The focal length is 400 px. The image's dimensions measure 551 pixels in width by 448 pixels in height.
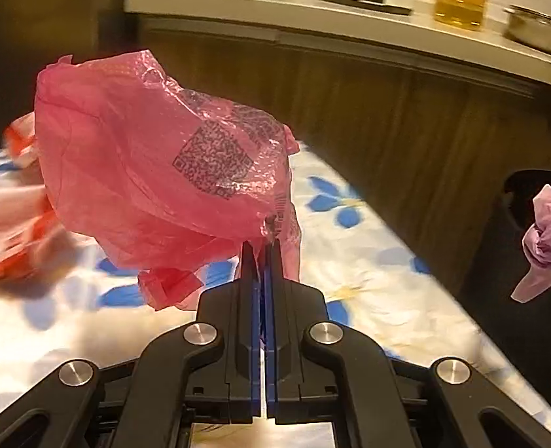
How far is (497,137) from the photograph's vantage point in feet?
2.644

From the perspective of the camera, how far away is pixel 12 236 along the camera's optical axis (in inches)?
9.30

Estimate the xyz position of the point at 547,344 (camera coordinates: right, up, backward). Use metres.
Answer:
(0.213, -0.105, -0.259)

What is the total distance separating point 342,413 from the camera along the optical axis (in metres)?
0.070

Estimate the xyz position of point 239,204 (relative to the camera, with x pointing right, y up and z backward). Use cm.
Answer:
(-1.0, 0.5, -11.0)

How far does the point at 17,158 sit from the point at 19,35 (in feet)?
1.976

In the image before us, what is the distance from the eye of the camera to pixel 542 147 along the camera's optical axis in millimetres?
789

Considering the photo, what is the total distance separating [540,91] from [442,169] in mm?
298

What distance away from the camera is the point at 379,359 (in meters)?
0.077

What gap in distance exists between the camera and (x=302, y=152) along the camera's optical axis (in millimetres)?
550

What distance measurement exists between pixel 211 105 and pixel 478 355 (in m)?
0.277

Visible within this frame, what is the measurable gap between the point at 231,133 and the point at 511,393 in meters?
0.275

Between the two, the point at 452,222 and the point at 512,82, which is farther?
the point at 452,222

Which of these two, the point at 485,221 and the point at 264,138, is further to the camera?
the point at 485,221

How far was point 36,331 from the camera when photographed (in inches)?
8.94

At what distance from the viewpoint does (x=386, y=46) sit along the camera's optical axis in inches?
29.22

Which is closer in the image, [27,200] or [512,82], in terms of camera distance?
[27,200]

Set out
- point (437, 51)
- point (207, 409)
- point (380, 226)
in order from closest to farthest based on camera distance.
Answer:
point (207, 409)
point (380, 226)
point (437, 51)

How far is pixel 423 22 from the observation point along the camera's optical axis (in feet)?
2.581

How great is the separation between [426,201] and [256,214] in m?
0.893

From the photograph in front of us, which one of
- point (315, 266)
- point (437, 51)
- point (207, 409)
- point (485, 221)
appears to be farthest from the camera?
point (485, 221)

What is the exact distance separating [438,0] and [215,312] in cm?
119.4

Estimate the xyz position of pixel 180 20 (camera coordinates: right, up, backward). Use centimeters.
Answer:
(-20.4, 42.9, -77.0)
